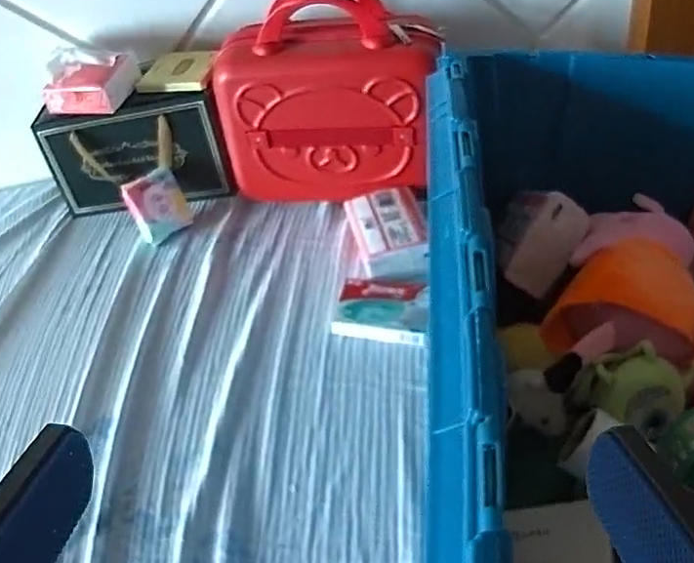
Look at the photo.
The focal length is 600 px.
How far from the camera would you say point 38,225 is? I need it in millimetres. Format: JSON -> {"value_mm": 897}
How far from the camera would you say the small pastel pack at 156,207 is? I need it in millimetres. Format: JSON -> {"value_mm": 800}
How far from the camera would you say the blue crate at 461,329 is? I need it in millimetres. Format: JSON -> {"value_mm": 310}
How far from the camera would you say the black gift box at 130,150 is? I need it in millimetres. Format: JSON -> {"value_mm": 809}
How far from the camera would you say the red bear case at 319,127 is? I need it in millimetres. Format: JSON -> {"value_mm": 725}
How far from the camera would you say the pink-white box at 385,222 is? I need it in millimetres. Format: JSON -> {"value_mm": 732}
